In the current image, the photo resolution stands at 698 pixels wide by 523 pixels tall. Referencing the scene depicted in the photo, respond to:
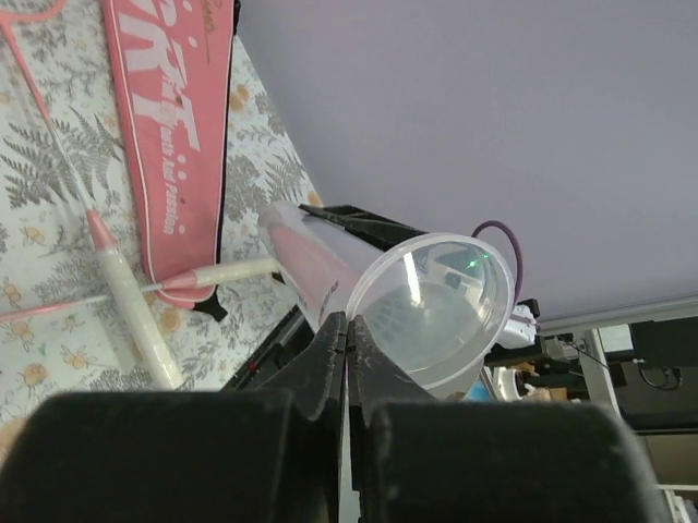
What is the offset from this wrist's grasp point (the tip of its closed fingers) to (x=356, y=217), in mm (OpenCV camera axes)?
(7, -67, 273)

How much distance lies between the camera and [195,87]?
63.3 centimetres

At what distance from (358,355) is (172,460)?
72mm

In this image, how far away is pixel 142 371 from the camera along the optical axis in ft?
1.556

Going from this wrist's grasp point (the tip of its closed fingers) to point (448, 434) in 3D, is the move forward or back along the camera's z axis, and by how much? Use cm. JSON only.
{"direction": "back", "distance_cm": 11.8}

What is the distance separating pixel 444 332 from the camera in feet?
0.578

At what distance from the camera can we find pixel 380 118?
82.6 cm

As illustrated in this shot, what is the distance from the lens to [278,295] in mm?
704

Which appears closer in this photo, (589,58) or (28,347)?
(28,347)

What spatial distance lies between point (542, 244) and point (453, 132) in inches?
11.07

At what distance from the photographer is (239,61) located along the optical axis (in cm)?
77.3

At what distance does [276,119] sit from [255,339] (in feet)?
1.446

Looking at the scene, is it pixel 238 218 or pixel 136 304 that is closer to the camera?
pixel 136 304

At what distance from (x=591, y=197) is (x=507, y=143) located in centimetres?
17.8

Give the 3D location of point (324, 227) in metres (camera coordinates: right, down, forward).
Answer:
(-0.021, -0.031, 0.342)

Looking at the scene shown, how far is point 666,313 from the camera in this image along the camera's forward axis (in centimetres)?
79.9

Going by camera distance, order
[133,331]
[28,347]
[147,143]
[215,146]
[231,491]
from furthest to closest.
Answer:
[215,146], [147,143], [133,331], [28,347], [231,491]

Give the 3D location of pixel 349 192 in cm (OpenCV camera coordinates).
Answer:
(-0.2, -15.9, 92.7)

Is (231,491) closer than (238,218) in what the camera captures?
Yes

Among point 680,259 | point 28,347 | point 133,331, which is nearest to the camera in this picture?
point 28,347

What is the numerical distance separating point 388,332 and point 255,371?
490mm

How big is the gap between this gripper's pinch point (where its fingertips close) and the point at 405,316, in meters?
0.035

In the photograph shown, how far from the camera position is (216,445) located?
3.1cm

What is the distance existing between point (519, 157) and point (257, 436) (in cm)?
82.6

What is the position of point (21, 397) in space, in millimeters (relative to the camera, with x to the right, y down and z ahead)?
(-293, 117, 374)

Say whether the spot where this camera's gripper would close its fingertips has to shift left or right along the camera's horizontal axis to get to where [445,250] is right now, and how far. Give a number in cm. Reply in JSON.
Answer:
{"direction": "right", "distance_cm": 3.8}

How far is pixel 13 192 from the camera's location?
1.345ft
